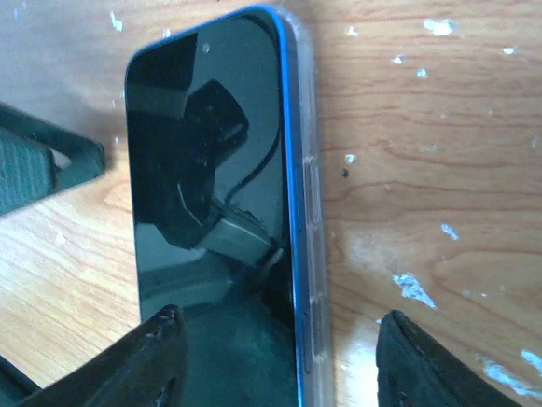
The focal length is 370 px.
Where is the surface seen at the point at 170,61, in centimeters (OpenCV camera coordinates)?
(-3.3, -4.7, 11.9)

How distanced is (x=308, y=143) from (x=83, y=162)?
10.7cm

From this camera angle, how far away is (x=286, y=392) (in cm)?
10.5

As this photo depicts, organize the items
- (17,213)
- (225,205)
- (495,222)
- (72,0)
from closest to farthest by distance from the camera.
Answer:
(495,222) < (225,205) < (72,0) < (17,213)

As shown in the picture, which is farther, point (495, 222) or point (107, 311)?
point (107, 311)

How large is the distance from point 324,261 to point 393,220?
0.082 ft

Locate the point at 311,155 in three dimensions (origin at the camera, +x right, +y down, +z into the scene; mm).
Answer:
(12, -14, 108)

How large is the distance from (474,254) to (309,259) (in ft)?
0.144

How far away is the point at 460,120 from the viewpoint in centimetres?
9.3

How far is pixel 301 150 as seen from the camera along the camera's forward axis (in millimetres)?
103

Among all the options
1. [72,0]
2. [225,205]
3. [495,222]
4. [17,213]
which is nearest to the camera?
[495,222]

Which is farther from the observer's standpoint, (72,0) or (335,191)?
(72,0)

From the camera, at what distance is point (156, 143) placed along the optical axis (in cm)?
12.7

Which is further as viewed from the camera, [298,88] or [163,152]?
[163,152]

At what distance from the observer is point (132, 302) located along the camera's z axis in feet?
0.556

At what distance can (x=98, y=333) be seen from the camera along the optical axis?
0.610 ft

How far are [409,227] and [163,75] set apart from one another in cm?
9.2

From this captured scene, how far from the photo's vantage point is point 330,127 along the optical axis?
4.40 inches

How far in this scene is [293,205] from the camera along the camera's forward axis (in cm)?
9.9

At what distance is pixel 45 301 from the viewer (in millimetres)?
211

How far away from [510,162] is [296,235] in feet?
0.186

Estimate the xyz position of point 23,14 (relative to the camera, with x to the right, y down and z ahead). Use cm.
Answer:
(-13.5, -10.3, 19.8)

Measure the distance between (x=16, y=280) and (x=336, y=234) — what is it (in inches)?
8.42
